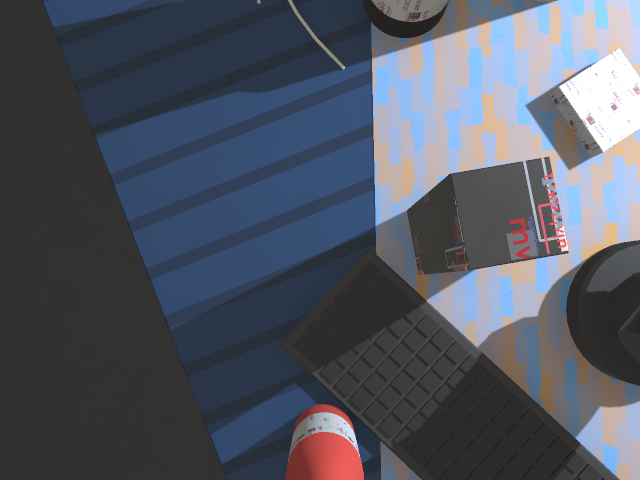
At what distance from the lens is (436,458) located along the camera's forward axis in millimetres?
590

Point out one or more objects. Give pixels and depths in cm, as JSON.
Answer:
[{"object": "box", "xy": [601, 103], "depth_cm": 60.4}]

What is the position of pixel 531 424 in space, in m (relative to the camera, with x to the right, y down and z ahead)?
(0.203, 0.177, 0.593)

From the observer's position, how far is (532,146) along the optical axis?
0.628 meters

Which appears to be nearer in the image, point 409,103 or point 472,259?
point 472,259

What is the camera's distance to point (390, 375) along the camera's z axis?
0.596 metres

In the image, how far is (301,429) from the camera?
0.536 m

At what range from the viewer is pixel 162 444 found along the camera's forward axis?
1.212 m

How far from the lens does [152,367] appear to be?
1.222 metres

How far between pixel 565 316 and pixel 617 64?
25.4cm

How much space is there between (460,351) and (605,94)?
0.289 m

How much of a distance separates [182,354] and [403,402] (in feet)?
0.729

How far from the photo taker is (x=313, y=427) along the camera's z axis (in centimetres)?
51.6

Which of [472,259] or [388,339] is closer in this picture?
[472,259]

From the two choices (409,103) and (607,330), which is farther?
(409,103)

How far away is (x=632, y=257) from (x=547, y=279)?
79 mm

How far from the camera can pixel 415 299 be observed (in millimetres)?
604

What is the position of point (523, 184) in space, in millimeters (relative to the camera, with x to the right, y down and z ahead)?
(137, -37, 414)
